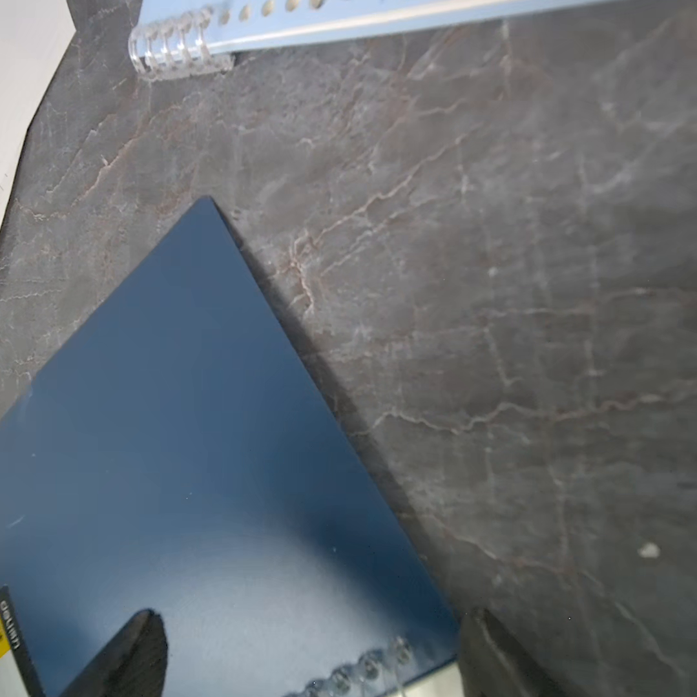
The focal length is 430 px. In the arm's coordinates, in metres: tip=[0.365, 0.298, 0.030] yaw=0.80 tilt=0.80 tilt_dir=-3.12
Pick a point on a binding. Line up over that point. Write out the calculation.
Binding: pixel (349, 696)
Going straight down, the gripper lands at: (356, 602)
Gap right in the picture ≈ -0.002 m
Gap up in the picture ≈ -0.022 m
Picture right, in the arm's axes = (cos(yaw), sin(yaw)) = (cos(0.80), sin(0.80)) = (0.697, 0.717)
Picture up, in the arm's axes = (-sin(yaw), cos(yaw)) = (-0.717, 0.697)
Move = gap right × picture right + gap up × picture up = -0.002 × (0.697, 0.717) + (-0.022) × (-0.717, 0.697) = (0.014, -0.017) m
Target = tip + move = (0.365, 0.298) + (0.014, -0.017) = (0.379, 0.281) m
Distance to move = √(0.014² + (-0.017)²) = 0.022 m
Lined up already (within 0.02 m)? 0.022 ≥ 0.02, so no
